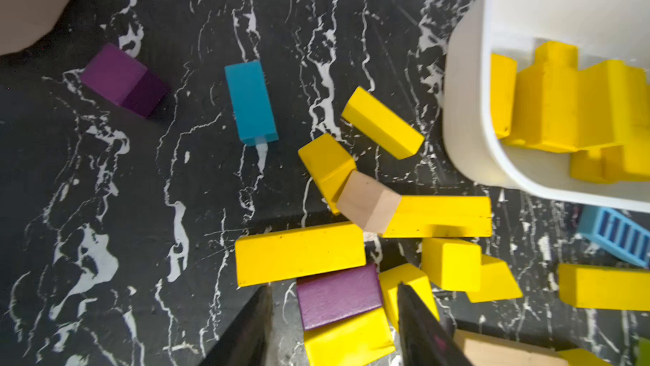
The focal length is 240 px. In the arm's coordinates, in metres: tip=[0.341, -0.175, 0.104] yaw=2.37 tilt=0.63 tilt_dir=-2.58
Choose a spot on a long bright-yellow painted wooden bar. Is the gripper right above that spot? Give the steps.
Long bright-yellow painted wooden bar: pixel (300, 252)
Going straight down, the gripper lands at: (318, 254)
Error right in the picture: about -0.013 m
Error up in the picture: about 0.002 m
Picture right, in the arm's axes = (cos(yaw), sin(yaw)) = (cos(2.37), sin(2.37)) = (-0.717, 0.697)
Picture up, in the arm's axes = (-sin(yaw), cos(yaw)) = (-0.697, -0.717)
Move = error right * picture right + error up * picture up = -0.013 * (-0.717, 0.697) + 0.002 * (-0.697, -0.717) = (0.008, -0.010) m
New position = tip + move = (0.341, -0.175) + (0.008, -0.010) = (0.349, -0.185) m
Length of the move = sqrt(0.008^2 + (-0.010)^2) = 0.013 m
Lined up (within 0.02 m)? 0.013 < 0.02, so yes
